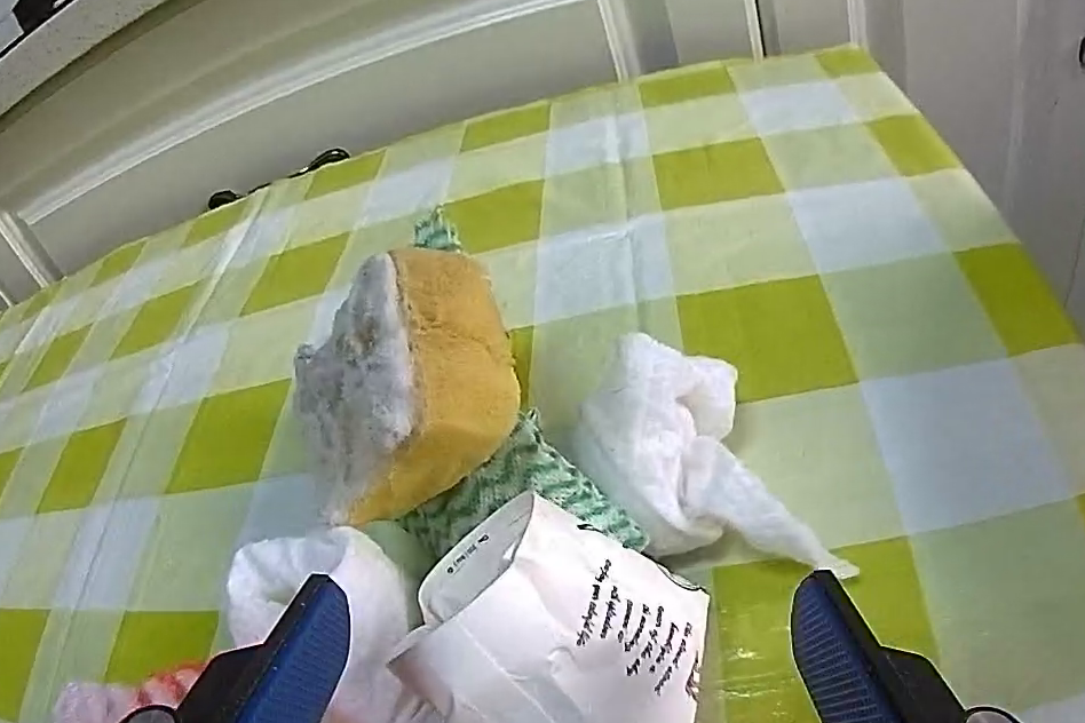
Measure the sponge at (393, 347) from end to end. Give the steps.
Actual size ~ 5.7 cm
Endpoints: (369, 259), (435, 495)
Size in the image = sqrt((435 - 369)**2 + (495 - 259)**2) = 245 px
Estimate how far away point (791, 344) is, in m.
0.24
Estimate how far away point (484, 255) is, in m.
0.32
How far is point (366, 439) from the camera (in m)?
0.15
